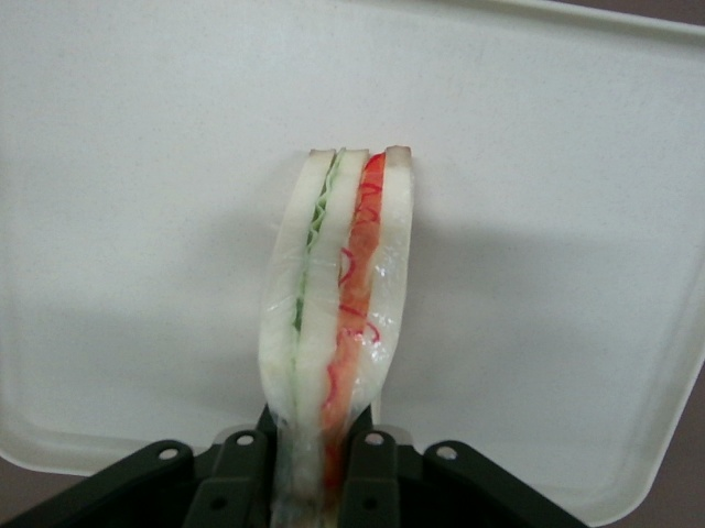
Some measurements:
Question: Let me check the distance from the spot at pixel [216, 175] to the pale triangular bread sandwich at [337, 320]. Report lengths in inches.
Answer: 4.5 in or so.

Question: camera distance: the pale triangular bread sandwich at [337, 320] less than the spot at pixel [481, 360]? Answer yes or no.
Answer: yes

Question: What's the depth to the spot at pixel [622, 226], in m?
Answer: That's 0.211 m.

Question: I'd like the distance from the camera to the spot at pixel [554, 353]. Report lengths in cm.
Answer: Estimated at 23.1 cm.

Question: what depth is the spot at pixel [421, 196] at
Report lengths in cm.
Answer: That's 20.6 cm.

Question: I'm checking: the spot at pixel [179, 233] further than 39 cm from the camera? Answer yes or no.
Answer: no

